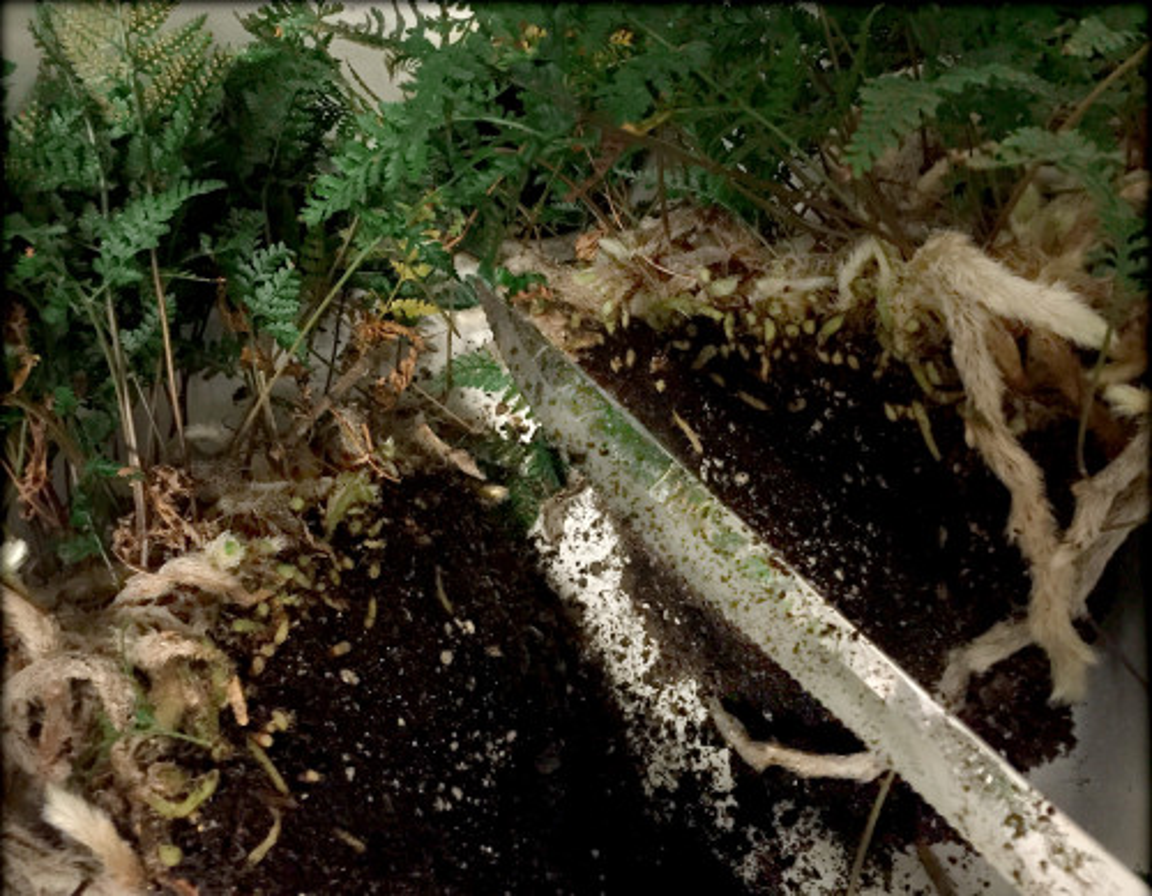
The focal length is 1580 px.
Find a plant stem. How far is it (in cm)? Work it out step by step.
Pixel: (300, 342)
Endpoints: (233, 445), (379, 238)
Apparent span = sqrt((379 - 233)**2 + (445 - 238)**2) = 253 px
Actual span ~ 8.1 cm
Depth = focal length * actual span / apparent span = 1580 * 8.1 / 253 = 50.6 cm
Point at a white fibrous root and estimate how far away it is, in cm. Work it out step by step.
Pixel: (793, 756)
Endpoints: (717, 729), (876, 777)
Apparent span = sqrt((876 - 717)**2 + (777 - 729)**2) = 166 px
Actual span ~ 5.3 cm
Depth = focal length * actual span / apparent span = 1580 * 5.3 / 166 = 50.4 cm
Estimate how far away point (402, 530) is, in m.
0.522
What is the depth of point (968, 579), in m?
0.490
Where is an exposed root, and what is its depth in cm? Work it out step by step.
Pixel: (1012, 464)
Endpoints: (966, 238), (1081, 694)
Apparent span = sqrt((1081 - 966)**2 + (694 - 238)**2) = 470 px
Actual span ~ 13.9 cm
Depth = focal length * actual span / apparent span = 1580 * 13.9 / 470 = 46.7 cm
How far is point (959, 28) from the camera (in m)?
0.444
